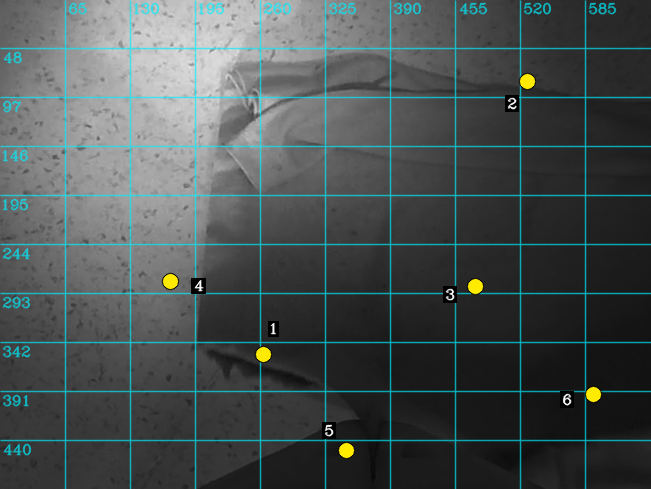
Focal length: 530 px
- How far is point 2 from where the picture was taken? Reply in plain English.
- Maybe 32.2 cm.
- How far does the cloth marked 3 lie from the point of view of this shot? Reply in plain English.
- It's 29.5 cm away.
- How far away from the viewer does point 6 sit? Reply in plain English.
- Somewhere near 29.5 cm.
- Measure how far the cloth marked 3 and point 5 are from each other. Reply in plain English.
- Best guess: 23.1 cm.
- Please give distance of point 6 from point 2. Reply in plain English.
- Best guess: 19.3 cm.
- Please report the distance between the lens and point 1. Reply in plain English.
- I'd estimate 26.4 cm.
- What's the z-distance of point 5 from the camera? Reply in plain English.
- About 7.9 cm from the camera.
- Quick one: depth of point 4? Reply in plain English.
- About 27.0 cm.
